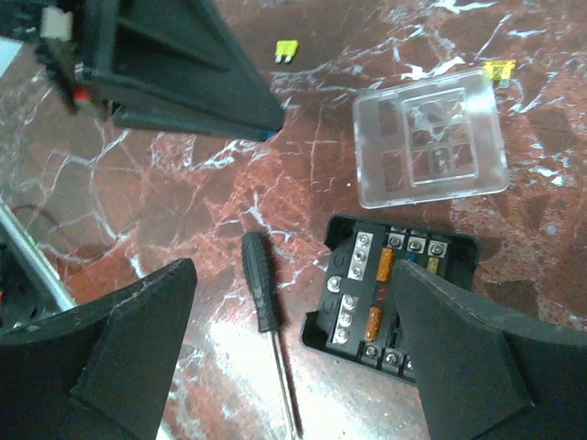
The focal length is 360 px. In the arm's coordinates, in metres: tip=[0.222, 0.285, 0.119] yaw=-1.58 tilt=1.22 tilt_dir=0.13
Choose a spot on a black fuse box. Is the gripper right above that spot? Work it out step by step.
Black fuse box: pixel (378, 285)
Going straight down, the gripper lands at: (336, 290)
Offset right in the picture ≈ 0.026 m
Offset up in the picture ≈ 0.001 m
Picture right, in the arm's axes = (cos(yaw), sin(yaw)) = (cos(-1.58), sin(-1.58)) = (-0.009, -1.000)
Picture up, in the arm's axes = (-sin(yaw), cos(yaw)) = (1.000, -0.009)
Move = offset right * picture right + offset up * picture up = 0.026 * (-0.009, -1.000) + 0.001 * (1.000, -0.009) = (0.001, -0.026) m
New position = tip + move = (0.222, 0.285) + (0.001, -0.026) = (0.223, 0.259) m
Distance to move = sqrt(0.001^2 + (-0.026)^2) = 0.026 m
Lined up (within 0.02 m)? 0.026 >= 0.02, so no
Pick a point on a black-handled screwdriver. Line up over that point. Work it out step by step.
Black-handled screwdriver: pixel (260, 280)
Going straight down, the gripper lands at: (336, 290)
Offset right in the picture ≈ -0.058 m
Offset up in the picture ≈ 0.011 m
Picture right, in the arm's axes = (cos(yaw), sin(yaw)) = (cos(-1.58), sin(-1.58)) = (-0.009, -1.000)
Picture up, in the arm's axes = (-sin(yaw), cos(yaw)) = (1.000, -0.009)
Move = offset right * picture right + offset up * picture up = -0.058 * (-0.009, -1.000) + 0.011 * (1.000, -0.009) = (0.012, 0.058) m
New position = tip + move = (0.222, 0.285) + (0.012, 0.058) = (0.234, 0.343) m
Distance to move = sqrt(0.012^2 + 0.058^2) = 0.059 m
Lined up before moving (within 0.02 m)? 0.059 >= 0.02, so no
